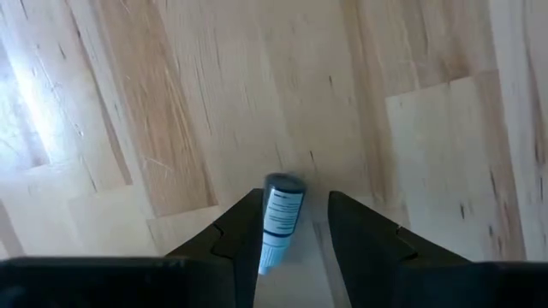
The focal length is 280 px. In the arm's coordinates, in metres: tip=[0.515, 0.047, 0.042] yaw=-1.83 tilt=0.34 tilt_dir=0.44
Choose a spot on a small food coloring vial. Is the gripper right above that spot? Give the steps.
Small food coloring vial: pixel (281, 217)
Going straight down, the gripper lands at: (304, 197)
Offset right in the picture: about -0.010 m
Offset up in the picture: about -0.009 m
Picture right, in the arm's axes = (cos(yaw), sin(yaw)) = (cos(-1.83), sin(-1.83)) = (-0.256, -0.967)
Picture up, in the arm's axes = (-sin(yaw), cos(yaw)) = (0.967, -0.256)
Move = offset right * picture right + offset up * picture up = -0.010 * (-0.256, -0.967) + (-0.009) * (0.967, -0.256) = (-0.006, 0.012) m
Target = tip + move = (0.515, 0.047) + (-0.006, 0.012) = (0.509, 0.059) m
Length of the move = sqrt((-0.006)^2 + 0.012^2) = 0.013 m
Lined up (within 0.02 m)? 0.013 < 0.02, so yes
